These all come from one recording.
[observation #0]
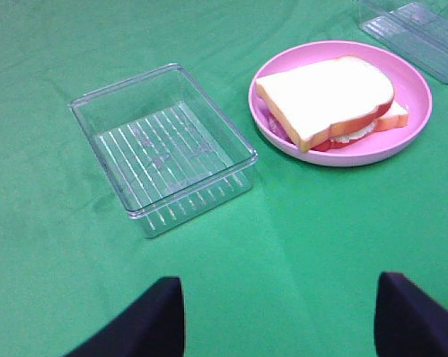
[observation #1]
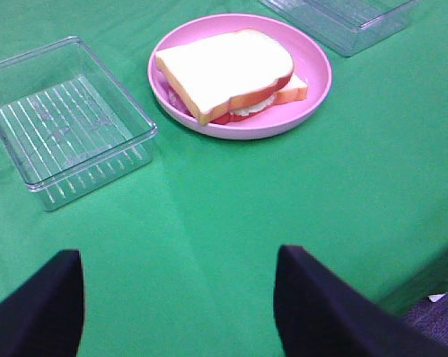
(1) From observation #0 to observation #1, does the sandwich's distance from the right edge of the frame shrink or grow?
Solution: grow
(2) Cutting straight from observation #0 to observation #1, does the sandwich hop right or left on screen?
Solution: left
